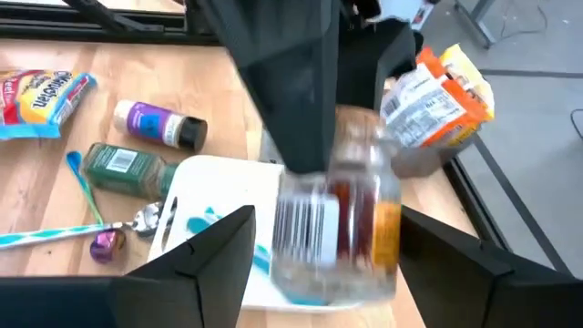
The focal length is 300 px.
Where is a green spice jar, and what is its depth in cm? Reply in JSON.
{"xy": [126, 171], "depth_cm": 32.5}
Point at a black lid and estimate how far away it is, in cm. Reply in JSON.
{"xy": [195, 127], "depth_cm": 37.8}
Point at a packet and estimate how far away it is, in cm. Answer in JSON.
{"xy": [41, 94], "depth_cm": 35.3}
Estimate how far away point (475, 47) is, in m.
2.412
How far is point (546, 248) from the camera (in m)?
1.410
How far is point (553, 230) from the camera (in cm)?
147.8
